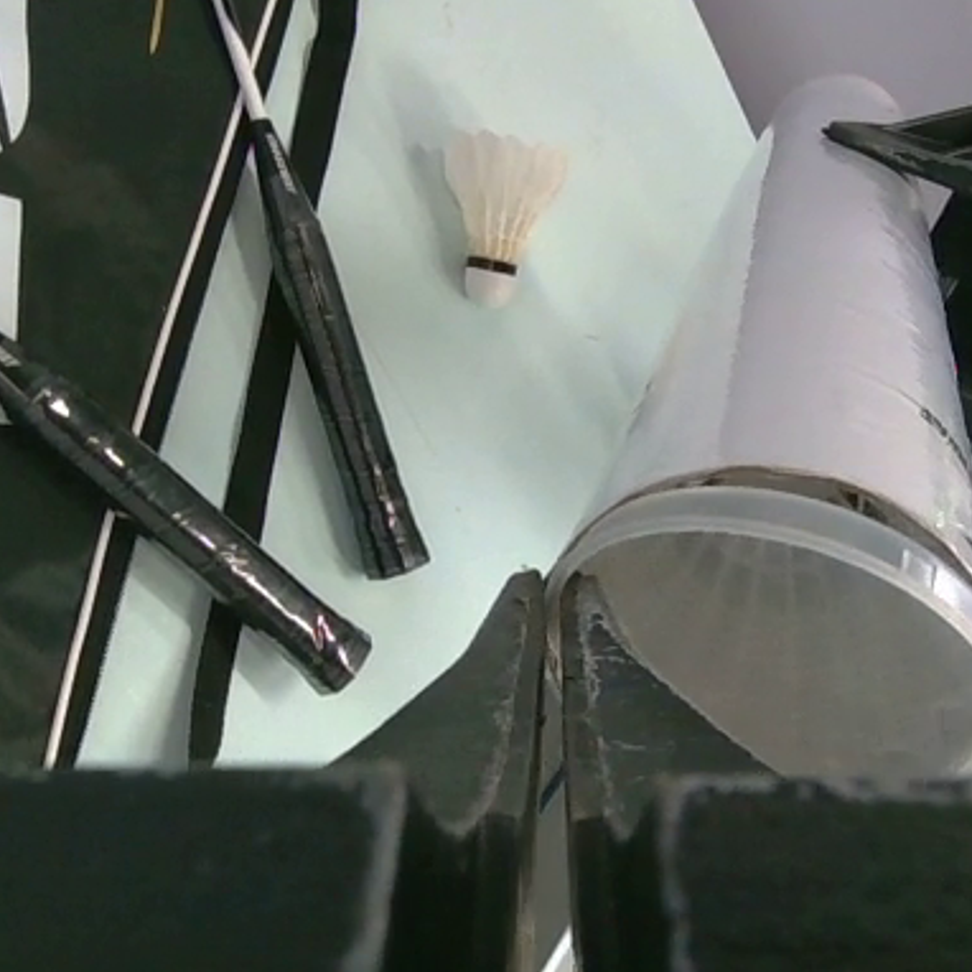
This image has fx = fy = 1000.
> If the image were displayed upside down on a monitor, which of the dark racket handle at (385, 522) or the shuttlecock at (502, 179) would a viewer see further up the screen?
the dark racket handle
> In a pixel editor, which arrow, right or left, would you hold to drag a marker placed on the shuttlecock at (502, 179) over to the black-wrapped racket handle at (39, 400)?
left
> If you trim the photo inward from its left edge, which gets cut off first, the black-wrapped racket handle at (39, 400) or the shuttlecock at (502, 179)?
the black-wrapped racket handle
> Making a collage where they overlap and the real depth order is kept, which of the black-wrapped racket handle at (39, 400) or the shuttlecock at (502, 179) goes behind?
the shuttlecock
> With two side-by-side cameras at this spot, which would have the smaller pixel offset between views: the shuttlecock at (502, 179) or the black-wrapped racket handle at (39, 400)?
the shuttlecock
